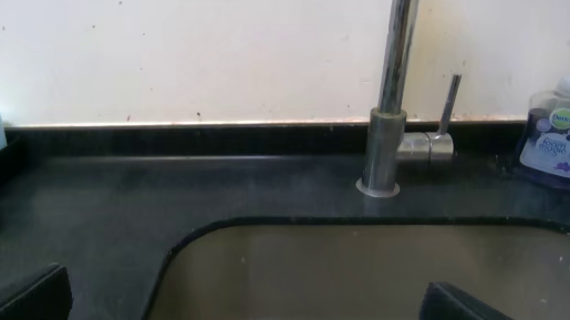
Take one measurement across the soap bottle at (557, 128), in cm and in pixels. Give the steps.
Real size ≈ 11.5 cm
Endpoints: (557, 85), (557, 187)
Size in the image = 187 - 85 = 102 px
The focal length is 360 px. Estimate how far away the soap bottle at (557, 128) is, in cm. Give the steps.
Depth = focal length × real size / size in the image = 360 × 11.5 / 102 = 40.6 cm
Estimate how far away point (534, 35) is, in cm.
43.4
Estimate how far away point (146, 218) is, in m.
0.392
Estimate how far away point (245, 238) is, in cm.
37.4
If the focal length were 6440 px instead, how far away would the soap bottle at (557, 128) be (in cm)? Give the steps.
Depth = focal length × real size / size in the image = 6440 × 11.5 / 102 = 726.1 cm
